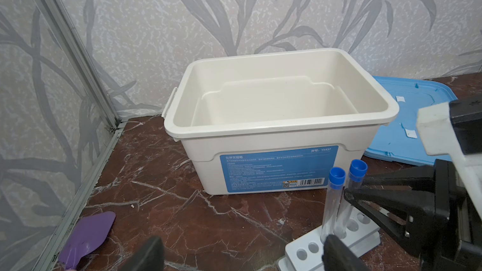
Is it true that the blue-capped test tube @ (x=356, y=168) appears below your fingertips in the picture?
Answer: Nope.
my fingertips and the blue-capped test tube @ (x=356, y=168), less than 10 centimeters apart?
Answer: Nope.
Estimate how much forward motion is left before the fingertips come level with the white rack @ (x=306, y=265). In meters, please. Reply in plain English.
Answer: Along the tool axis, the white rack @ (x=306, y=265) sits beyond the tool tip by 0.104 meters.
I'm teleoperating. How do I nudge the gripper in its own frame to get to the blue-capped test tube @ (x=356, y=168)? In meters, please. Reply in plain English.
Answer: In the end effector's own frame, reaching the blue-capped test tube @ (x=356, y=168) takes a move of 0.122 meters right, 0.051 meters down and 0.120 meters forward.
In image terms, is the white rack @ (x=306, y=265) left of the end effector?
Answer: Nope.
